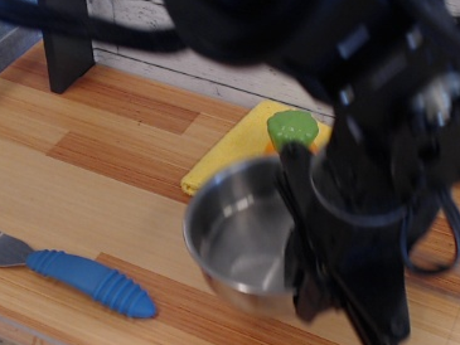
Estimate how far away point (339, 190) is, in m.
0.277
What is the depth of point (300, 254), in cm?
33.8
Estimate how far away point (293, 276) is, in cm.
35.7
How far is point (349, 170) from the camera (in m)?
0.266
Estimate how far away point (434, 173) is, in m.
0.250
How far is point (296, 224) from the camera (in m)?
0.338
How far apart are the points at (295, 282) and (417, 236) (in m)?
0.068
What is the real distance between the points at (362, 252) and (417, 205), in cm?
3.1
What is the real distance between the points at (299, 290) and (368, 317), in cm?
7.3
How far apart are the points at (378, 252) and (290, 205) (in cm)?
5.5
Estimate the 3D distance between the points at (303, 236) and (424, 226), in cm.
5.3
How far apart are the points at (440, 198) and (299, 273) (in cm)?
8.5
